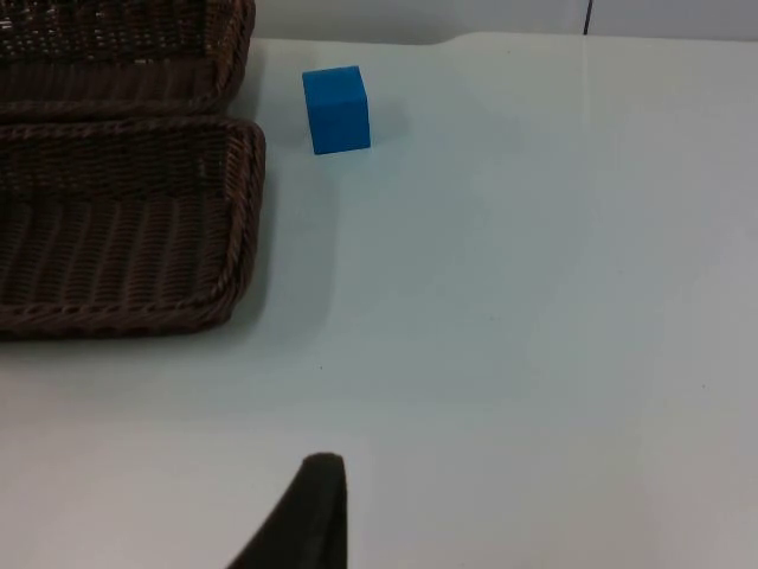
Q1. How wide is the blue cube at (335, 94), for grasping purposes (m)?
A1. 0.049

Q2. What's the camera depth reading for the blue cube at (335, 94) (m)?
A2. 0.586

